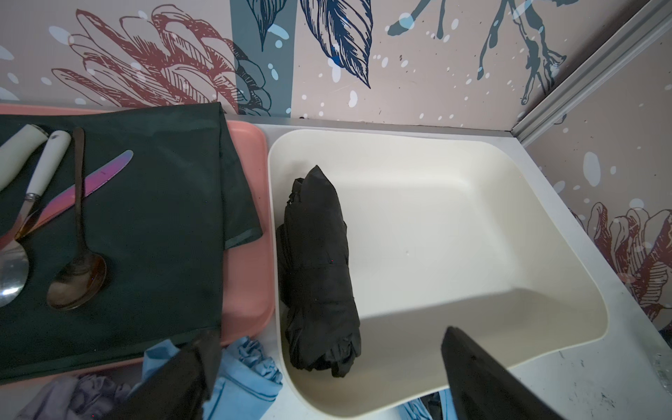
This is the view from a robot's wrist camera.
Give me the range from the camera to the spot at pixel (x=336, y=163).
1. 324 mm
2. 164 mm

1

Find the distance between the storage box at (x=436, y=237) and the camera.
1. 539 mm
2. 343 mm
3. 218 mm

2

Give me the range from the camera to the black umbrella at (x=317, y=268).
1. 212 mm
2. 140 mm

1

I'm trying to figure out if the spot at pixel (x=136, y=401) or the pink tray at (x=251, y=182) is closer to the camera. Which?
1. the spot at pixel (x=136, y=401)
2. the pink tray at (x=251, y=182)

1

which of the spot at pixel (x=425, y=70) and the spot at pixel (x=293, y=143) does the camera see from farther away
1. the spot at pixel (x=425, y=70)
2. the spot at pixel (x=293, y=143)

1

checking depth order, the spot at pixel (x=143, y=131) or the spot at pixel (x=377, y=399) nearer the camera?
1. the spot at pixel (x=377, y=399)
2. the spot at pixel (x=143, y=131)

1

